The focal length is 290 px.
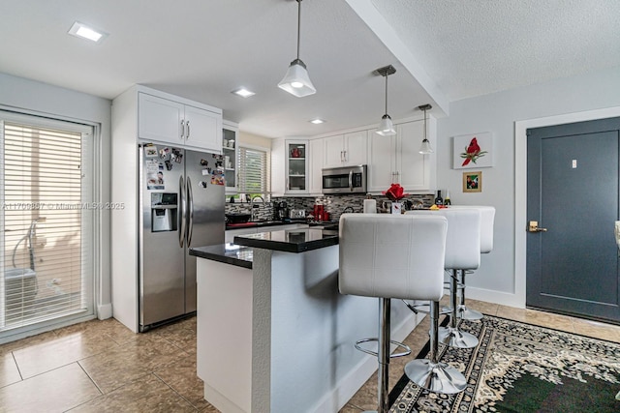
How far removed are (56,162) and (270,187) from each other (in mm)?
2811

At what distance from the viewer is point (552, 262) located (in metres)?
3.18

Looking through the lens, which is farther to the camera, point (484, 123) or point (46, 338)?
point (484, 123)

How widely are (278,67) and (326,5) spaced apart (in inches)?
33.8

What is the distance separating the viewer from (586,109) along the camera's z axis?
2977 mm

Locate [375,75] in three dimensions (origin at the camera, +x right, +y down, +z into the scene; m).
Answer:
(0.57, -1.13, 2.54)

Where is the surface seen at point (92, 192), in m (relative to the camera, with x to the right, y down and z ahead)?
(-2.33, -0.15, 3.13)

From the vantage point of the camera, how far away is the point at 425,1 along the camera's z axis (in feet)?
6.22

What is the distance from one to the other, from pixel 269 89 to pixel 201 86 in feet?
2.15

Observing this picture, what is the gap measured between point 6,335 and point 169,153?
84.1 inches

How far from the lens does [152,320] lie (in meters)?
2.79

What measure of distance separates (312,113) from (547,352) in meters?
3.25

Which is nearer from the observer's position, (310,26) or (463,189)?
(310,26)

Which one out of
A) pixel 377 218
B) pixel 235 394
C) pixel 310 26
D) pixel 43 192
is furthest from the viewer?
pixel 43 192

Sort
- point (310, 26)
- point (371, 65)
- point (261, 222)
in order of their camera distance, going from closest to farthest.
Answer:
1. point (310, 26)
2. point (371, 65)
3. point (261, 222)

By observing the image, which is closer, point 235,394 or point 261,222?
point 235,394

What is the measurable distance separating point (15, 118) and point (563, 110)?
536 centimetres

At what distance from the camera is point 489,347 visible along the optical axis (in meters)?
2.39

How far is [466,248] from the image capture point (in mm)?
1994

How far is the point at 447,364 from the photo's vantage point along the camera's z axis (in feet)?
6.91

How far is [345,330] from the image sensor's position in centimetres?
180

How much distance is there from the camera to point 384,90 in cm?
287

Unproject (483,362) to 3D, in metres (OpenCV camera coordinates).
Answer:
(1.29, 1.15, 2.17)
